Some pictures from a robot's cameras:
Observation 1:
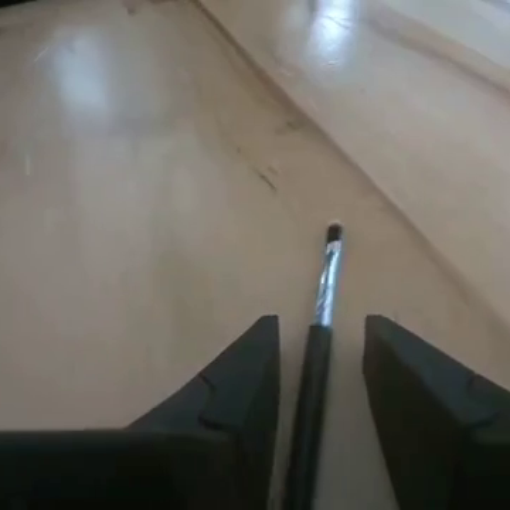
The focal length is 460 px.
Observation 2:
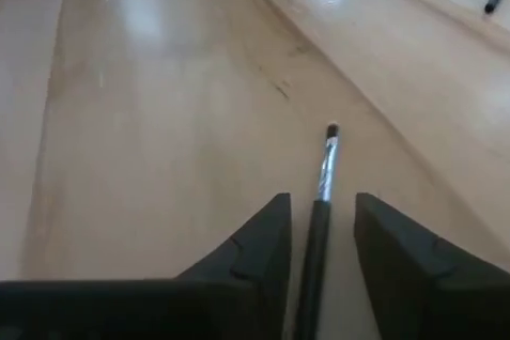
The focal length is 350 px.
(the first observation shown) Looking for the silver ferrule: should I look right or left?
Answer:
Right.
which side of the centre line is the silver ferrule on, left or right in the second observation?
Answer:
Right.
